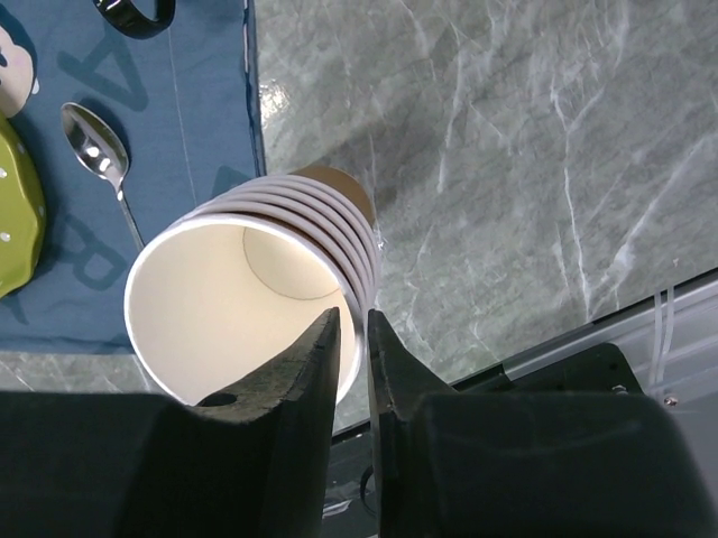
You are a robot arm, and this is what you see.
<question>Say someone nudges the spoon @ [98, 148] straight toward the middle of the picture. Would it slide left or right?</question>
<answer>right</answer>
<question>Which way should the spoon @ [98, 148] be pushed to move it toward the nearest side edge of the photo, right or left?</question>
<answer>left</answer>
